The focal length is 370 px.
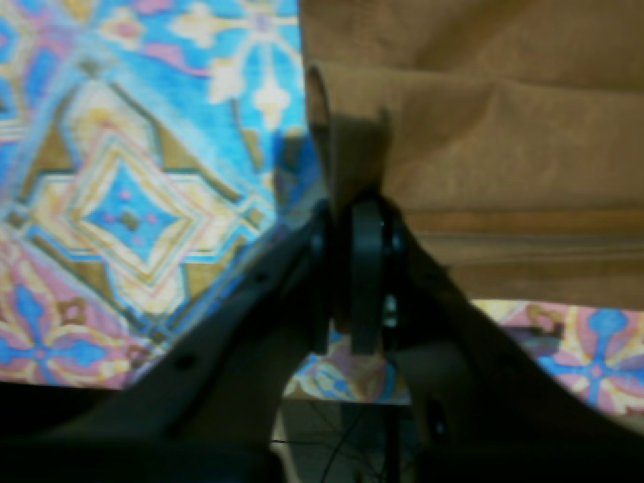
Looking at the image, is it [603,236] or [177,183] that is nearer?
[603,236]

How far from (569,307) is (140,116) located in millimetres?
175

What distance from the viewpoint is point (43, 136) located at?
0.483 ft

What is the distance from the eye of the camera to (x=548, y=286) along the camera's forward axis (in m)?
0.12

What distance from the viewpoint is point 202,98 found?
0.429 ft

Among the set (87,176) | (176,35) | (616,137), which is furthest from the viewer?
(87,176)

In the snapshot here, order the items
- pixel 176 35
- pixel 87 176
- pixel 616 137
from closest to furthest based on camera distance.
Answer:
1. pixel 616 137
2. pixel 176 35
3. pixel 87 176

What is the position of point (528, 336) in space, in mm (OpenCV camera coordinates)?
(83, 38, 138)

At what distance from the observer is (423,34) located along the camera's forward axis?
0.10m

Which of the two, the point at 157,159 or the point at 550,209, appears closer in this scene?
the point at 550,209

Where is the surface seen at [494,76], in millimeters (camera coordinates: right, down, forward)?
(53, -50, 107)

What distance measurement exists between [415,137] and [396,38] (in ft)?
0.10

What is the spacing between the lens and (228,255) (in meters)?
0.15

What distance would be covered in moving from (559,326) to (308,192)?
111 mm

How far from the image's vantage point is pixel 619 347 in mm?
133

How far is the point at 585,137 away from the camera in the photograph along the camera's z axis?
0.345 feet

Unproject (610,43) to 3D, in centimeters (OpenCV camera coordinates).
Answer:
(8.3, -5.7, 9.7)

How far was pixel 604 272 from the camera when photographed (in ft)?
0.38

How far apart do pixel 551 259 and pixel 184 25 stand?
146 mm

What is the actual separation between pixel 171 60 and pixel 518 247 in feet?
0.44

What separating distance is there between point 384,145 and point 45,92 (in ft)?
0.41

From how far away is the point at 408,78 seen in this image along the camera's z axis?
0.11m

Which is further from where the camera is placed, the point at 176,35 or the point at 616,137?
the point at 176,35
